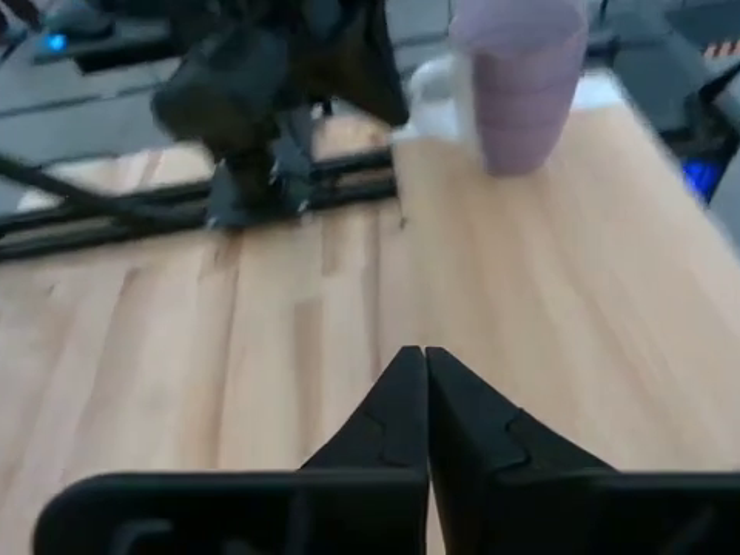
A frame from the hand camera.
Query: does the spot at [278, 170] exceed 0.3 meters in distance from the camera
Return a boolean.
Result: True
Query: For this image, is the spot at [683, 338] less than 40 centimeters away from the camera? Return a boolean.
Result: True
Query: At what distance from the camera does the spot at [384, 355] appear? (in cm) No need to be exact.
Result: 47 centimeters.
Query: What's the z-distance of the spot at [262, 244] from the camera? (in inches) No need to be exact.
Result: 23 inches.
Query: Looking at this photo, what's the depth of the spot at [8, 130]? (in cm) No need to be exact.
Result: 256 centimeters.
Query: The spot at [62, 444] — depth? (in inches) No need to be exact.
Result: 18 inches.
